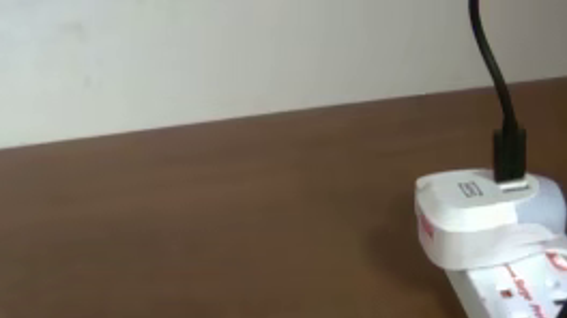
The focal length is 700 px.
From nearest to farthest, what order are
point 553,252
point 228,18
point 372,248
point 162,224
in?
point 553,252
point 372,248
point 162,224
point 228,18

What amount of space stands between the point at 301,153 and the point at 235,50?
0.111m

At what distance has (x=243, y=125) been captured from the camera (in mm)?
613

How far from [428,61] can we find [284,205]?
0.217 meters

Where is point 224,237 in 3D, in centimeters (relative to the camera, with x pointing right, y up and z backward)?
(-3.9, -5.2, -45.4)

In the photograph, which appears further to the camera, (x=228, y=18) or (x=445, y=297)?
(x=228, y=18)

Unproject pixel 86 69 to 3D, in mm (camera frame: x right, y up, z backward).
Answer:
(-168, 76, -586)

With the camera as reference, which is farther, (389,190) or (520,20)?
(520,20)

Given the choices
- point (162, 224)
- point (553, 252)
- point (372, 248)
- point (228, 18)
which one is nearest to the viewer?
point (553, 252)

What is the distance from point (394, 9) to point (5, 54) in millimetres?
327

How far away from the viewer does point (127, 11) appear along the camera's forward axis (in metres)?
0.570

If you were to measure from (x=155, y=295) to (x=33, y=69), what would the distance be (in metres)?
0.274

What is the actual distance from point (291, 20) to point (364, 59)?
0.240 feet

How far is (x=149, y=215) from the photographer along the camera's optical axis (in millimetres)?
486

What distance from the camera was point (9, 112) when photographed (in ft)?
1.947

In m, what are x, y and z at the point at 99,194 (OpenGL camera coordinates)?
(-0.140, -0.027, -0.519)

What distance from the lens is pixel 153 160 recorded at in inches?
22.25

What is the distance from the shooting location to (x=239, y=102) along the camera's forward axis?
2.025 feet

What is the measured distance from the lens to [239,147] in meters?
0.573

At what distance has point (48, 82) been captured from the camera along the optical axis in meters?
0.586

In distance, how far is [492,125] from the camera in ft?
1.875

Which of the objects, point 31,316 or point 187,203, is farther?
point 187,203

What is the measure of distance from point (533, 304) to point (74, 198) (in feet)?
1.083
